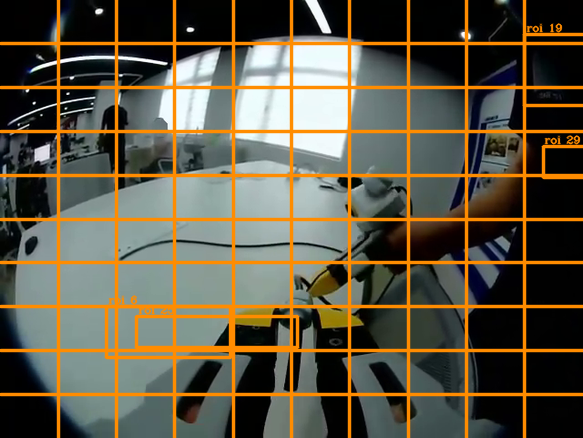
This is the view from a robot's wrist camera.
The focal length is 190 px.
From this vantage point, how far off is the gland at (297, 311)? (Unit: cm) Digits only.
10.6
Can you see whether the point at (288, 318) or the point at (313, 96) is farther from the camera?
point at (313, 96)
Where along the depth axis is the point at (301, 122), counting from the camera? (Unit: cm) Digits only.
241.3
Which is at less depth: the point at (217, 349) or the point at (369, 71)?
point at (217, 349)
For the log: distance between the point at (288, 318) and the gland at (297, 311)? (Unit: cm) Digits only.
0.8
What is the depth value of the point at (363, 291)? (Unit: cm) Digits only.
44.2
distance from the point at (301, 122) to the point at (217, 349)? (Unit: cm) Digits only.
274.3
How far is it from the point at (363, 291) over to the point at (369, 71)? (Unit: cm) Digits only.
259.4
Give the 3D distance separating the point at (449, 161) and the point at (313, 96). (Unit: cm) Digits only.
195.5
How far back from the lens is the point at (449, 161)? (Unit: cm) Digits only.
169.9
